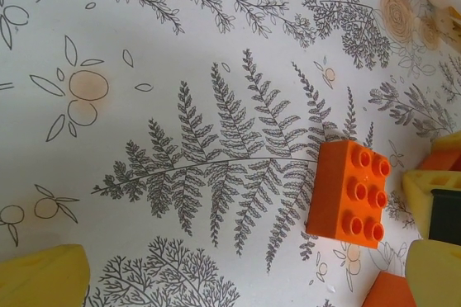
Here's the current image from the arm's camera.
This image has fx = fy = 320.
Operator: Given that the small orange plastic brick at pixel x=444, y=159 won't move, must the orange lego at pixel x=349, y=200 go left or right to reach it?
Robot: Right
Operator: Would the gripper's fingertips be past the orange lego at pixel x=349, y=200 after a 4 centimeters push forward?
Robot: No
